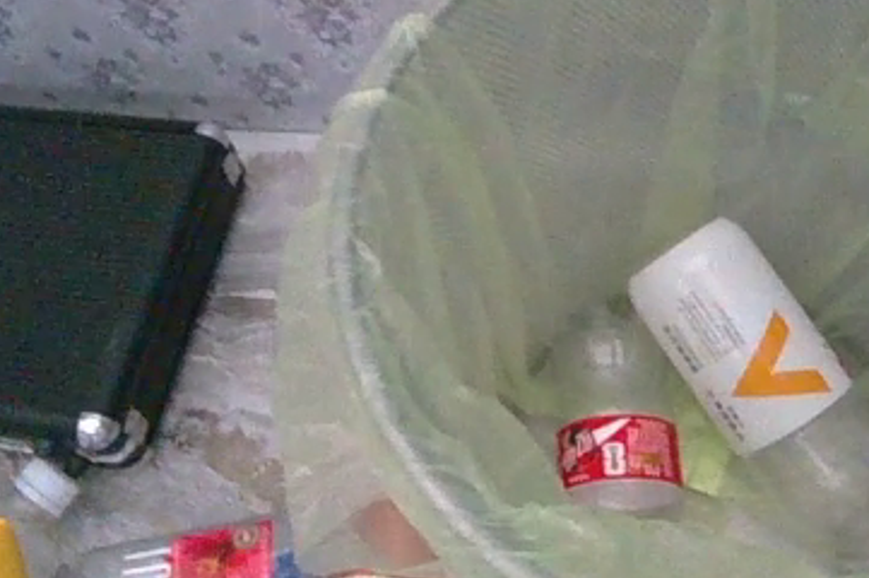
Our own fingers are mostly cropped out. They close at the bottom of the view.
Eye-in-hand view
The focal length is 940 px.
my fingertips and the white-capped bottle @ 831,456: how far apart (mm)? From the fingertips, the distance to the white-capped bottle @ 831,456 comes to 381 mm.
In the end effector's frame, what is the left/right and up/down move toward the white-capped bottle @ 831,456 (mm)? The alignment correction needed for the white-capped bottle @ 831,456 in the tool frame is 161 mm right and 216 mm down.
